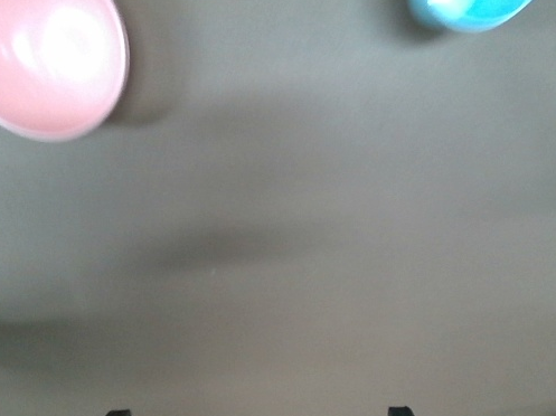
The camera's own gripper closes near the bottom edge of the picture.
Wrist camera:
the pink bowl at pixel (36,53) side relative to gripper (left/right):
Left
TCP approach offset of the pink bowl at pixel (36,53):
8.7 inches
